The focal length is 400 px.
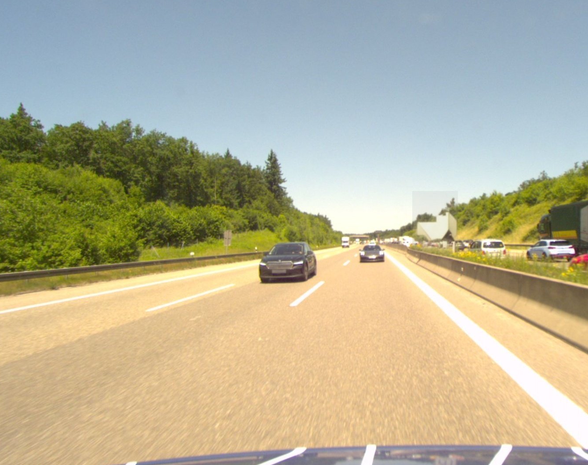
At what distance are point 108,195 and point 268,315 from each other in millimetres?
71373

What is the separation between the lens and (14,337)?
8938 millimetres

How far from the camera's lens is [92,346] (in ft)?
25.2

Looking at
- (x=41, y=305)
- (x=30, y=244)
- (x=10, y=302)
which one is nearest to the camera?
(x=41, y=305)

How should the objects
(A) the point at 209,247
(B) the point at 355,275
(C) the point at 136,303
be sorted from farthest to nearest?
1. (A) the point at 209,247
2. (B) the point at 355,275
3. (C) the point at 136,303

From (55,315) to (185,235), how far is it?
4369 centimetres

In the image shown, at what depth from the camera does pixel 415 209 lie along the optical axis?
75.3ft

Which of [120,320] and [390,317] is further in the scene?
[120,320]

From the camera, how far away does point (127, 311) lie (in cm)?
1147

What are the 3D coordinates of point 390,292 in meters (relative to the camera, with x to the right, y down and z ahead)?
(3.18, 1.93, 12.46)

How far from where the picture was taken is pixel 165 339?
25.3 ft

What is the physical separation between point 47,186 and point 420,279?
6136 centimetres

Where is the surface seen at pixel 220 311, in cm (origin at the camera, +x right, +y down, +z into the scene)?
(-172, 203, 1070)

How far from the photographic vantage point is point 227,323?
8.98 metres

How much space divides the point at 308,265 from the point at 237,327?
873 cm

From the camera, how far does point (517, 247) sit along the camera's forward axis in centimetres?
5261

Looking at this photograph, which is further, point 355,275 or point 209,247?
point 209,247

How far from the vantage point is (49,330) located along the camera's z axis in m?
9.44

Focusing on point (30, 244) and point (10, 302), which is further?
point (30, 244)

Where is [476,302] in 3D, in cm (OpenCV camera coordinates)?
(473, 181, 954)

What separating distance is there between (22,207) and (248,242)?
131 ft

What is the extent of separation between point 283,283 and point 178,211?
4773 centimetres

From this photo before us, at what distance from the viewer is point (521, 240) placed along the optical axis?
195 ft
